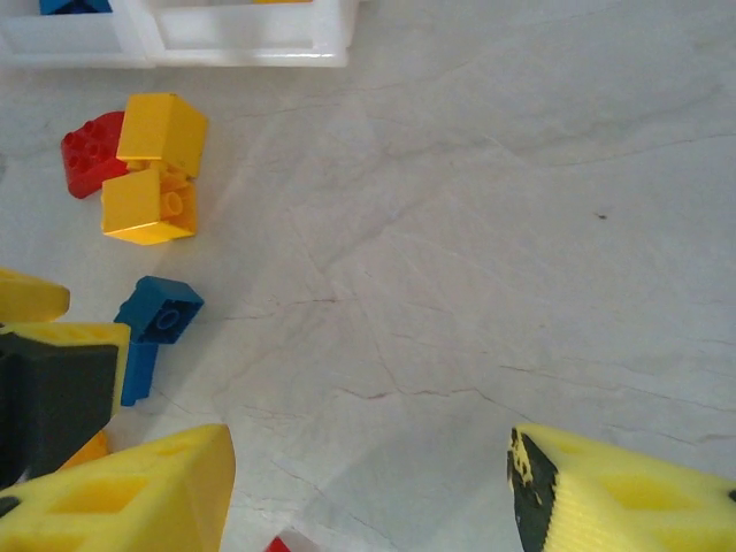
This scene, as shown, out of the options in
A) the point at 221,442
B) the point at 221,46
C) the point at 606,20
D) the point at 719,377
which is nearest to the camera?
the point at 221,442

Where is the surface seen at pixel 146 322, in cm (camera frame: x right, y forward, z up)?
(-11.1, 23.2, -2.3)

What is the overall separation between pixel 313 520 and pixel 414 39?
10.12 inches

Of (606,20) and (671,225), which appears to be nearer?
(671,225)

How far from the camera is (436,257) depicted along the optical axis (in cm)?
22.4

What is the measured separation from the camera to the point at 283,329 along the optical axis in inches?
9.57

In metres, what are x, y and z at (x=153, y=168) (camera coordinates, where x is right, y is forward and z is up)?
(-0.114, 0.244, 0.059)

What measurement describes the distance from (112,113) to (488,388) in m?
0.271

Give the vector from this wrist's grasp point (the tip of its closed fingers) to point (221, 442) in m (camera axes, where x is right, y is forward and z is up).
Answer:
(-0.029, -0.006, 0.003)

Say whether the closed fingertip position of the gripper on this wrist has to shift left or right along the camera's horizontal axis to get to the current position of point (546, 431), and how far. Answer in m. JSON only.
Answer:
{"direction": "right", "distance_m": 0.033}

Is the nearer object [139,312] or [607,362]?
[607,362]

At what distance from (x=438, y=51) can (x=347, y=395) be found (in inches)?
7.34

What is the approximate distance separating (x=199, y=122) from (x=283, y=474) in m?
0.206

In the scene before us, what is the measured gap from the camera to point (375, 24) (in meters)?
0.253

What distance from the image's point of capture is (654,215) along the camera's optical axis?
19.8 centimetres

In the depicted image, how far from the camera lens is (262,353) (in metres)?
0.245

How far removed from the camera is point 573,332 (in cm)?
20.2

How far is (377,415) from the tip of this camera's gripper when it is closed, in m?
0.133

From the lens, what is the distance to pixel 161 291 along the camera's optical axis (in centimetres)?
23.3

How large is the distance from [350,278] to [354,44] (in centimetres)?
13.4

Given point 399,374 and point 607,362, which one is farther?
point 399,374

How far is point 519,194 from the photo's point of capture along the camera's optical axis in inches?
8.54

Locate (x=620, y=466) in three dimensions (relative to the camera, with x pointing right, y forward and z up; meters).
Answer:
(0.041, 0.070, -0.030)

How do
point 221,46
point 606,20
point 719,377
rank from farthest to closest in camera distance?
point 221,46
point 606,20
point 719,377

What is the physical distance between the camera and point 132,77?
30.1 centimetres

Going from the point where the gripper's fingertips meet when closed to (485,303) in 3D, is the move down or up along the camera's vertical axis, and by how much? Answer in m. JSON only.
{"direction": "up", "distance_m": 0.023}

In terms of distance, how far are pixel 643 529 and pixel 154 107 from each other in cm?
27.7
